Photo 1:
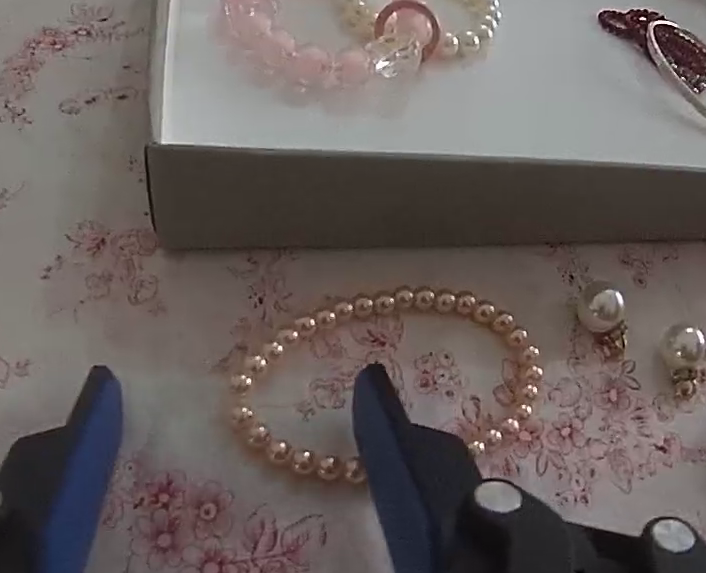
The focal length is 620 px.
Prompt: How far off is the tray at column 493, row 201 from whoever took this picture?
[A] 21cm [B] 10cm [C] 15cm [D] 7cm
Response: C

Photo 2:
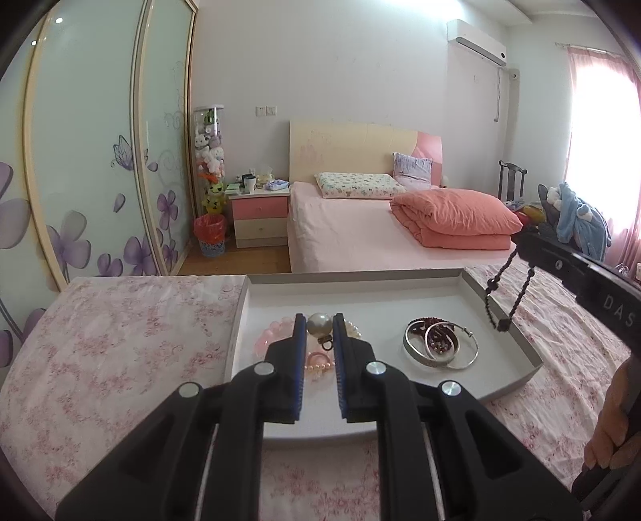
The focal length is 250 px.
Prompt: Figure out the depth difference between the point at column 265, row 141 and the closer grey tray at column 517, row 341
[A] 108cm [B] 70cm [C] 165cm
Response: C

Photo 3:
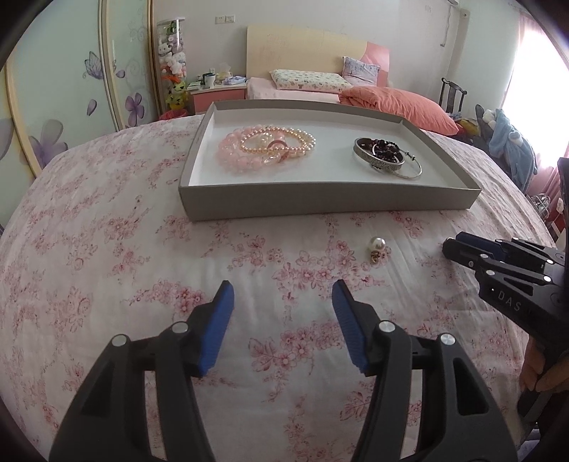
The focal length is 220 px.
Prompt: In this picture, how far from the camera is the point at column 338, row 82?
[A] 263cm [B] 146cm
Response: B

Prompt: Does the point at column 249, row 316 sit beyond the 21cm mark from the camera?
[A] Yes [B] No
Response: B

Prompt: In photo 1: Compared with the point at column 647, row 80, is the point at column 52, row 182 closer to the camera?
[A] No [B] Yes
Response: B

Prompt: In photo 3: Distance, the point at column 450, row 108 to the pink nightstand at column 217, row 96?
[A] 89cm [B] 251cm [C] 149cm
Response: B

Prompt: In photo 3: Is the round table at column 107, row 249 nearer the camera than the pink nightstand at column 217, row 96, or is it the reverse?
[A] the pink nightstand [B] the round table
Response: B

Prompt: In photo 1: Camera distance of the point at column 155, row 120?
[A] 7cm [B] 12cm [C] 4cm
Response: B

